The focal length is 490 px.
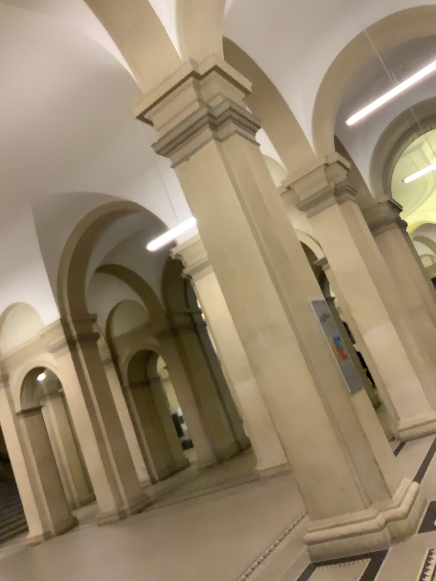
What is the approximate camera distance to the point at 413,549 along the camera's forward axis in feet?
12.0

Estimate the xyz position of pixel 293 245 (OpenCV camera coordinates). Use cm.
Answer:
(76, -39, 486)

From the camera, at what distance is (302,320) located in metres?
4.48

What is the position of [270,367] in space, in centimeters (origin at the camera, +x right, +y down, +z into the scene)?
(49, 77, 449)

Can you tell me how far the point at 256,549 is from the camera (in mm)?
4852

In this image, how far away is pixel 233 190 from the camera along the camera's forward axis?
15.6 ft

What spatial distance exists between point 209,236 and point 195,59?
1779 mm

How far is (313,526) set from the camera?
423 cm

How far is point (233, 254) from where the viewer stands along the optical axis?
4.72 metres

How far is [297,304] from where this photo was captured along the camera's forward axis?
4.52 metres

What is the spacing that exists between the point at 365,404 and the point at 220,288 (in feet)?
5.75

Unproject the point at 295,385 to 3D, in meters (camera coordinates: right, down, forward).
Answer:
(0.70, 0.91, 4.36)

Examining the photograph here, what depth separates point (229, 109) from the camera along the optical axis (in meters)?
4.98

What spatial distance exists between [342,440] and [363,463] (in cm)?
25

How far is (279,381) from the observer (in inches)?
174
